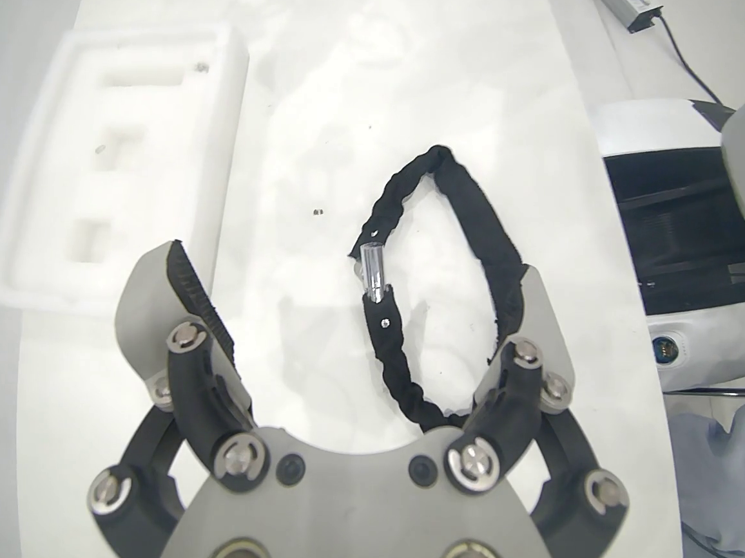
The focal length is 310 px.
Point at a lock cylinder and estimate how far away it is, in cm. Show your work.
Position in the image: (374, 269)
Opposite edges: (370, 242), (375, 302)
Size in pixels = √((375 − 370)² + (302 − 242)²) = 60 px
True size ≈ 5.0 cm
Depth = focal length × true size / size in pixels = 310 × 5.0 / 60 = 25.8 cm
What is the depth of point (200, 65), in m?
0.31
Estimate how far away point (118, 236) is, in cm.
26.5
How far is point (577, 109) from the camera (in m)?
0.31
